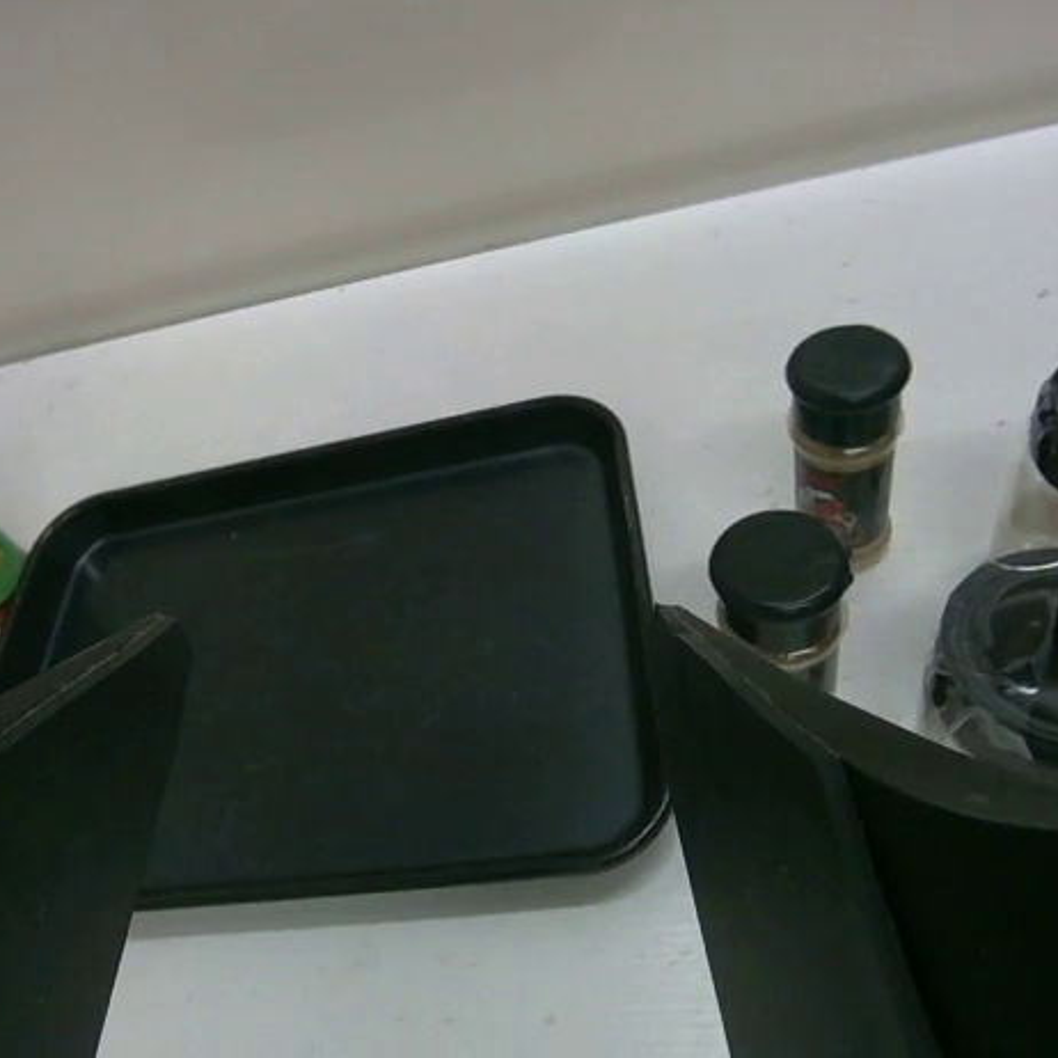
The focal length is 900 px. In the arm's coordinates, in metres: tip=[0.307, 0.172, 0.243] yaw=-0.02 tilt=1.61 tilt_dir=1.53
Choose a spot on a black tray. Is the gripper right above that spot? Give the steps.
Black tray: pixel (411, 605)
Where the gripper would land: (640, 989)
Error right in the image: about -0.083 m
Error up in the image: about 0.177 m
Image right, in the arm's axes = (cos(yaw), sin(yaw)) = (cos(-0.02), sin(-0.02)) = (1.000, -0.020)
Image up, in the arm's axes = (-sin(yaw), cos(yaw)) = (0.020, 1.000)
Move = error right * image right + error up * image up = -0.083 * (1.000, -0.020) + 0.177 * (0.020, 1.000) = (-0.079, 0.179) m
Target = tip + move = (0.307, 0.172) + (-0.079, 0.179) = (0.228, 0.351) m
Distance to move = sqrt((-0.079)^2 + 0.179^2) = 0.196 m
Lined up (within 0.02 m)? 0.196 >= 0.02, so no
